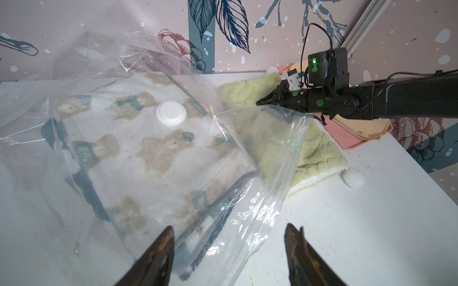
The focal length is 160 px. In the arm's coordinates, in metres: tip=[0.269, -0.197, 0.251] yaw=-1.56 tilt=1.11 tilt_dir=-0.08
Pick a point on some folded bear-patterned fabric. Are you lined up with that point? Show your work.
Folded bear-patterned fabric: pixel (148, 158)
Spot straight below the gripper: (204, 253)
Error right in the image ≈ -0.102 m
Error up in the image ≈ 0.110 m
Image right, in the arm's axes = (cos(yaw), sin(yaw)) = (cos(-1.56), sin(-1.56)) = (0.011, -1.000)
Image up, in the arm's axes = (-sin(yaw), cos(yaw)) = (1.000, 0.011)
Move = error right × image right + error up × image up = -0.102 × (0.011, -1.000) + 0.110 × (1.000, 0.011) = (0.109, 0.103) m
Goal = tip + move = (0.269, -0.197) + (0.109, 0.103) = (0.378, -0.094) m
Length of the move = √(0.109² + 0.103²) = 0.150 m
Lined up (within 0.02 m)? 0.150 ≥ 0.02, so no
